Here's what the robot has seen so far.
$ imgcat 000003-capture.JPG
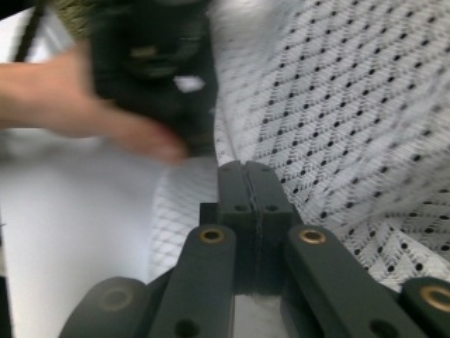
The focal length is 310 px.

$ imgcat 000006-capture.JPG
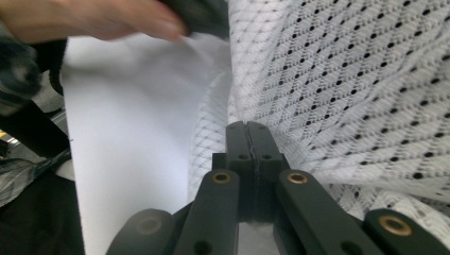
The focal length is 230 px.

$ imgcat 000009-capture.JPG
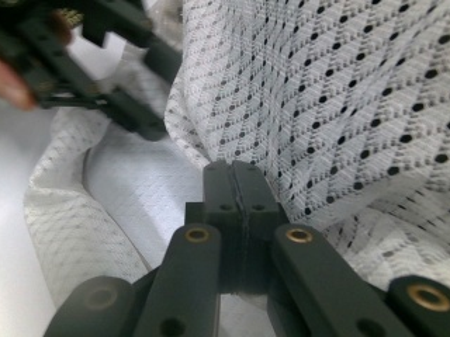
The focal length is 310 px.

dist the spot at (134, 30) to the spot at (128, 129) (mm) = 64
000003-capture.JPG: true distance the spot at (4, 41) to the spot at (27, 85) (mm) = 316
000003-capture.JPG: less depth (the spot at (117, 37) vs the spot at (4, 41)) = spot at (117, 37)
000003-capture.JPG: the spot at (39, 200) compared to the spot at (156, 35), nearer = spot at (156, 35)
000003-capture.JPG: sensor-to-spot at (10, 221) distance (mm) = 222
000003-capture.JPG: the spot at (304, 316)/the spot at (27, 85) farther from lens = spot at (27, 85)
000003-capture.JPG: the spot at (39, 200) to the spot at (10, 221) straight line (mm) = 24
